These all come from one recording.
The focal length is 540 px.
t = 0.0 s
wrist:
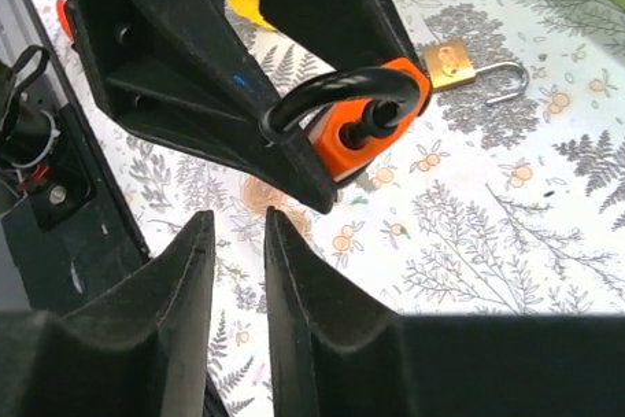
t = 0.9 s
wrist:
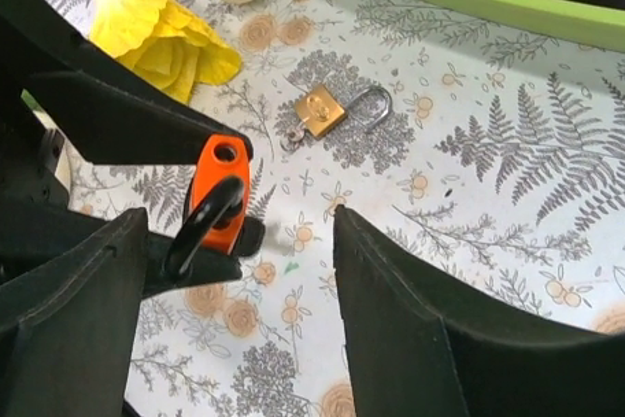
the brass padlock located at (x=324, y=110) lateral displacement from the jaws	Right: 6.3cm.
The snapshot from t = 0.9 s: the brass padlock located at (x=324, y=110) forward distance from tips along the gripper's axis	21.5cm.
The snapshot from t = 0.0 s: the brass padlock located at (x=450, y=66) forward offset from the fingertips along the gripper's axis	23.0cm.
